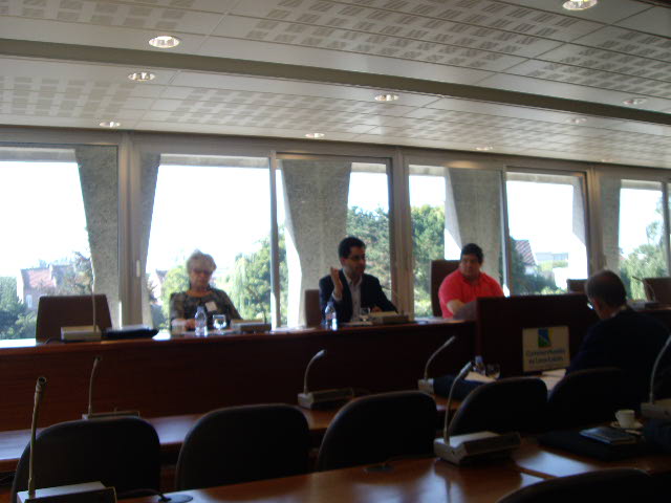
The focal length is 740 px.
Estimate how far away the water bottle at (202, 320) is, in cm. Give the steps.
Opposite edges: (201, 305), (201, 335)
True size ≈ 17.7 cm
Size in pixels = 335 - 305 = 30 px
Distance from the camera = focal length * true size / size in pixels = 740 * 17.7 / 30 = 436.6 cm
